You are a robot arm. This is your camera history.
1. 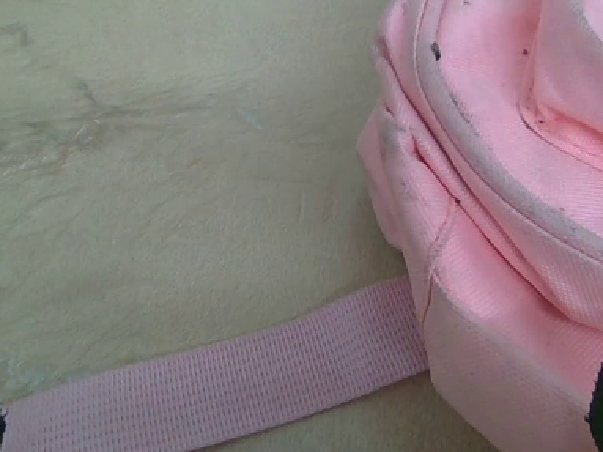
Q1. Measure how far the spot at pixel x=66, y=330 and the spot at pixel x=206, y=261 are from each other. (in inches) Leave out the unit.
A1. 1.7

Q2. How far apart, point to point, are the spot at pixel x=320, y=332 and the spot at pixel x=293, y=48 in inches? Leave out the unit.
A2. 4.5

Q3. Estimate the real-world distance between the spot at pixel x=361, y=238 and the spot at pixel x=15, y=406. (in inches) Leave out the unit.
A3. 4.1

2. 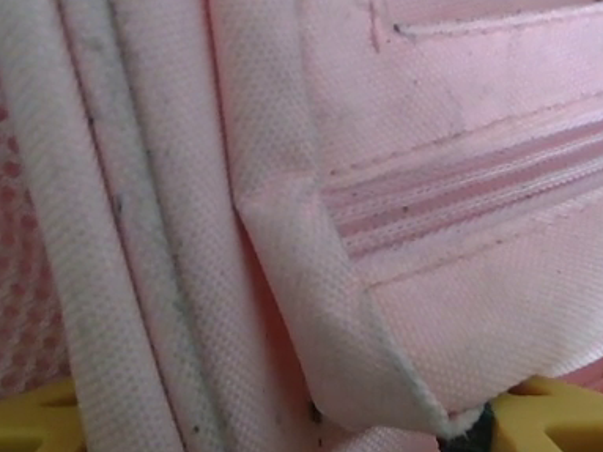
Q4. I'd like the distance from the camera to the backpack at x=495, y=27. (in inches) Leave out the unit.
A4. 3.4

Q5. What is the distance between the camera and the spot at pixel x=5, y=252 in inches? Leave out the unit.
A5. 3.3

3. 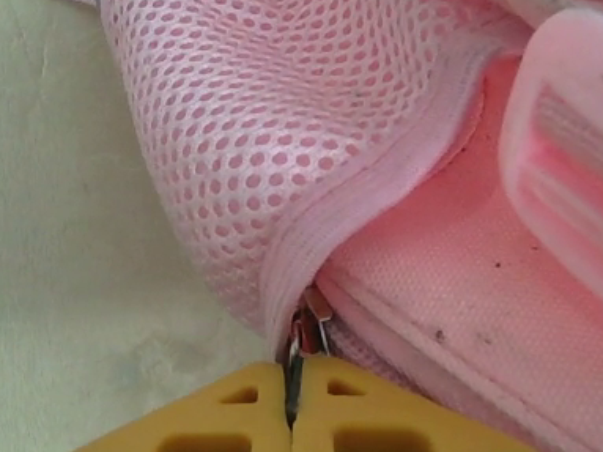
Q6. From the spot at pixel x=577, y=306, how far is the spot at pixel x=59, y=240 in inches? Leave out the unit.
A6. 6.2

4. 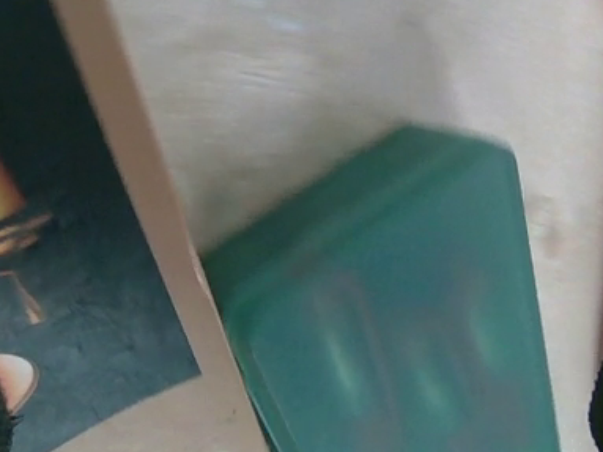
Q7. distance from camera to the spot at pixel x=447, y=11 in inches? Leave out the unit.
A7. 5.2

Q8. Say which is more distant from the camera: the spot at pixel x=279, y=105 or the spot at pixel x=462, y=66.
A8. spot at pixel x=462, y=66

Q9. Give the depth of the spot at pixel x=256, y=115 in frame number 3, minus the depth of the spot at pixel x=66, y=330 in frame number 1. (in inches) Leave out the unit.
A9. -2.6

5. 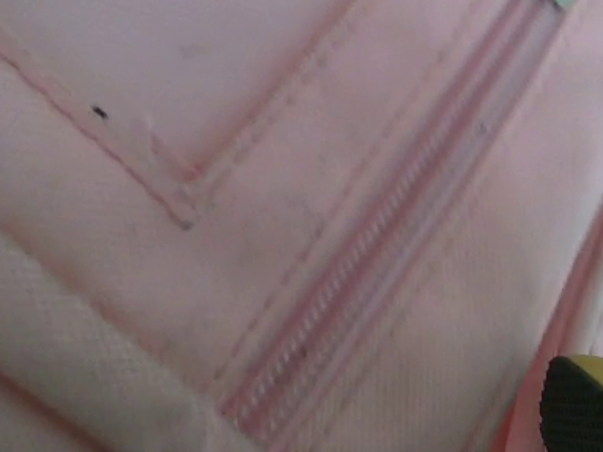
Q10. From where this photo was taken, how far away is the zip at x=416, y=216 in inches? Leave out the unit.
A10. 3.6

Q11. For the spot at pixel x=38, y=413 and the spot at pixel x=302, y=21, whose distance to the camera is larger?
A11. spot at pixel x=302, y=21

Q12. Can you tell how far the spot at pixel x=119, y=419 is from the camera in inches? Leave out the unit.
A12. 2.7

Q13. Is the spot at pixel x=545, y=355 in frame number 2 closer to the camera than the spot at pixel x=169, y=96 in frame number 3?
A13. yep

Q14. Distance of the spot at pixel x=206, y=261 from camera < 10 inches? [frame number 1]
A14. yep

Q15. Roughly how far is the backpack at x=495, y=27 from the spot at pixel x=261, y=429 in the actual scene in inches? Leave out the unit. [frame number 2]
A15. 2.5

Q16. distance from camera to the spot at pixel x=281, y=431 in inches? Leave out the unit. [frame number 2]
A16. 3.0

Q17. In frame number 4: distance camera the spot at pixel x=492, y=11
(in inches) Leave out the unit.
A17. 5.5

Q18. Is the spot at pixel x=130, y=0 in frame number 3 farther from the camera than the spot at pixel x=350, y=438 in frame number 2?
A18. yep

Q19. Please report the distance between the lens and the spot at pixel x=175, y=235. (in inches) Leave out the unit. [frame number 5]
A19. 3.0

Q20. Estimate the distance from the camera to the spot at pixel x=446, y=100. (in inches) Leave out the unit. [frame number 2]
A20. 3.3

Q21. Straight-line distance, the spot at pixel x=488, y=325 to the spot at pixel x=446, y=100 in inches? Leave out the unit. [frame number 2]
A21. 1.2

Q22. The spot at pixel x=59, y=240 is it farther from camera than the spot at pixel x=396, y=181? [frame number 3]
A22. yep

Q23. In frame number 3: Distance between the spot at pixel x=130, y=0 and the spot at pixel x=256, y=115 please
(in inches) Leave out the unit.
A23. 1.7

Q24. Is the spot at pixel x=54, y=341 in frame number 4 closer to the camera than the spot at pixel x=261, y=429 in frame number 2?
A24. nope

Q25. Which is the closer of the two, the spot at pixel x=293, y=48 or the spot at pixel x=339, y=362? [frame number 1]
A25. spot at pixel x=339, y=362

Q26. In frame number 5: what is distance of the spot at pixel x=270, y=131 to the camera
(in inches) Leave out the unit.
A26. 3.3

